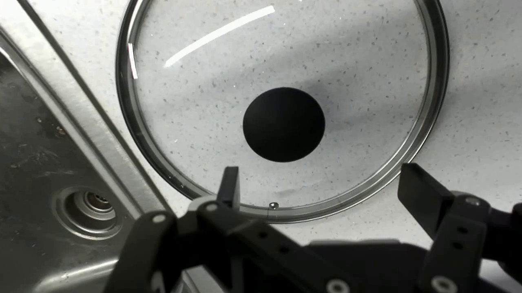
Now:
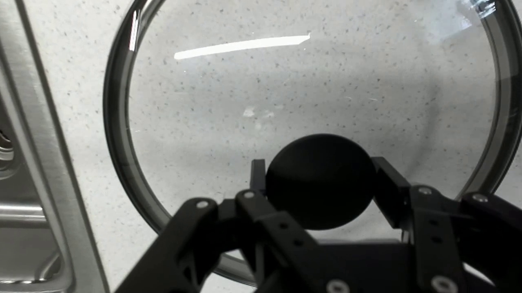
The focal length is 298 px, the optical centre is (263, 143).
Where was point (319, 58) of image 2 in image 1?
[359, 20]
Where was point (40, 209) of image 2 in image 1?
hidden
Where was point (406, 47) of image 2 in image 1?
out of view
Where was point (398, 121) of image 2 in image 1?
[465, 50]
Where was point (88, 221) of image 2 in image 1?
hidden
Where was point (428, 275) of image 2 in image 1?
on the gripper
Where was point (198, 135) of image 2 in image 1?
hidden
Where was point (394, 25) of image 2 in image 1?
out of view
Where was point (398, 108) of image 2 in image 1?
[461, 37]
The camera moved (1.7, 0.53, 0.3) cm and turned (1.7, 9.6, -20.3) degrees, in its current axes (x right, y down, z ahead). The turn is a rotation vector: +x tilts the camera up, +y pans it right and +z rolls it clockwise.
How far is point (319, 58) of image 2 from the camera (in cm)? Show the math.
Same point in image 1: (359, 20)
Lens distortion: small
With the camera's turn undone = (359, 20) rotated by (-1.7, -9.6, 20.3) degrees = (339, 66)
Shift in x = 339 - 319 = 20 px
Pixels from centre = 339 - 263 = 76 px
Depth = (focal length · move right - pixels from centre · move ahead) / shift = (298 · 1.7 - 76 · 0.3) / 20 = (506.6 - 22.8) / 20 = 483.8 / 20 = 24.2 cm
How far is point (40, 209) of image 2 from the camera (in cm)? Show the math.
Same point in image 1: hidden, so can't triangulate
Estimated depth ≈ 35.0 cm
